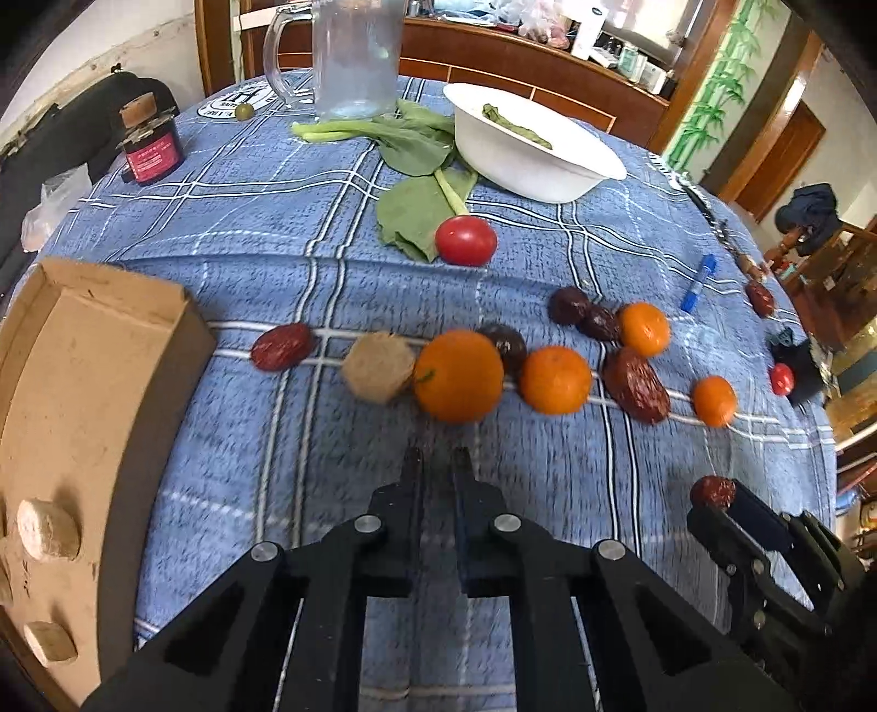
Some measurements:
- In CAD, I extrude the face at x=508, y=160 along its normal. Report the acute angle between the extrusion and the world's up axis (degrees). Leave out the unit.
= 72
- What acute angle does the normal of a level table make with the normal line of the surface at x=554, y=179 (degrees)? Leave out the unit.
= 69
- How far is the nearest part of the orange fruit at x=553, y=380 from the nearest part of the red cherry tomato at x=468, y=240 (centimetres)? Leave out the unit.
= 6
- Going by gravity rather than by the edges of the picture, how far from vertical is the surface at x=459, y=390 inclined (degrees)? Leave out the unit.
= 58
